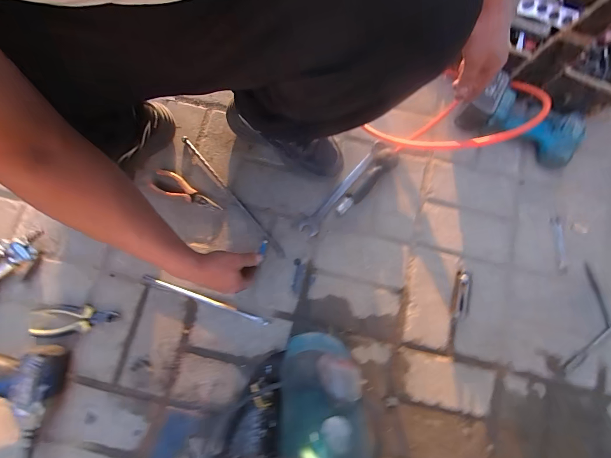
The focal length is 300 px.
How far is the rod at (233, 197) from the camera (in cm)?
62.1
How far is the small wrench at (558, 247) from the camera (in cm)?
62.0
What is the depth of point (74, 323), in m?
0.547
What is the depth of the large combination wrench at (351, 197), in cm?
62.3
